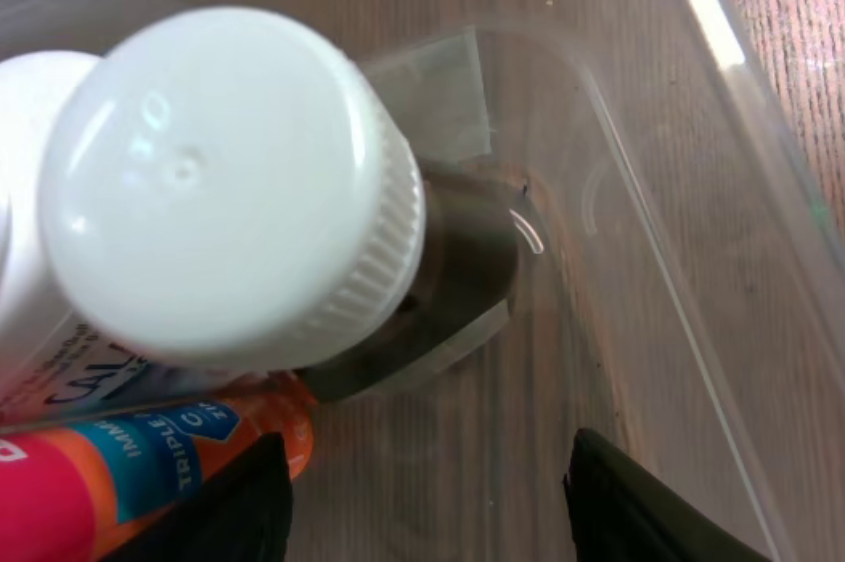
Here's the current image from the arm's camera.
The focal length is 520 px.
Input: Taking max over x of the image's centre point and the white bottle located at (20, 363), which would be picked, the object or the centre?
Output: the centre
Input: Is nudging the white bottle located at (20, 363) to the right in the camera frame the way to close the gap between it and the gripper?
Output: yes
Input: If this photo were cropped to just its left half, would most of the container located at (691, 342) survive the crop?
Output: no
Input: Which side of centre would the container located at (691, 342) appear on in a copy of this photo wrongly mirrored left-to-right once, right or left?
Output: left
